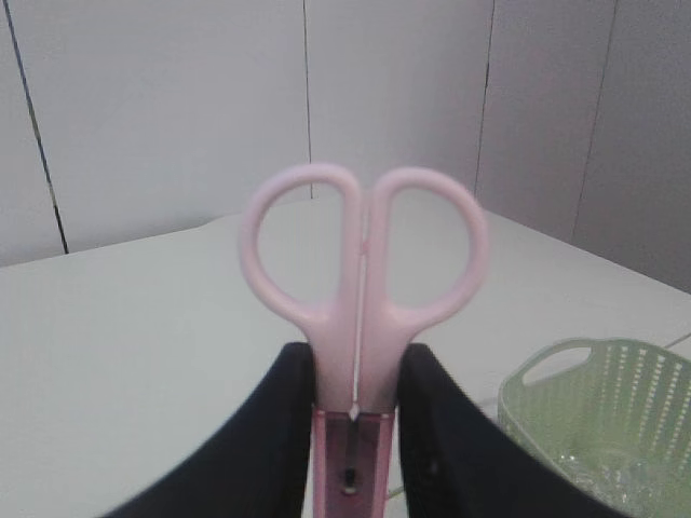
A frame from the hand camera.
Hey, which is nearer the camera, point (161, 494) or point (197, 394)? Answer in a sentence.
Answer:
Comparing point (161, 494) with point (197, 394), the nearer to the camera is point (161, 494).
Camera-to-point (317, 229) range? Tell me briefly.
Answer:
Point (317, 229) appears at a camera distance of 81 centimeters.
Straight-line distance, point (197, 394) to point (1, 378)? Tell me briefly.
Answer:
The distance separating point (197, 394) and point (1, 378) is roughly 18 centimeters.
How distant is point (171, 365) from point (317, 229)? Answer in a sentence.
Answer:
Measured point to point, point (317, 229) and point (171, 365) are 35 centimeters apart.
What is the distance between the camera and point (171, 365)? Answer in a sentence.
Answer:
The distance between the camera and point (171, 365) comes out to 51 centimeters.
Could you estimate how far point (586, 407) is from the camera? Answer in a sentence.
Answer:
Seen from the camera, point (586, 407) lies at a depth of 42 centimeters.
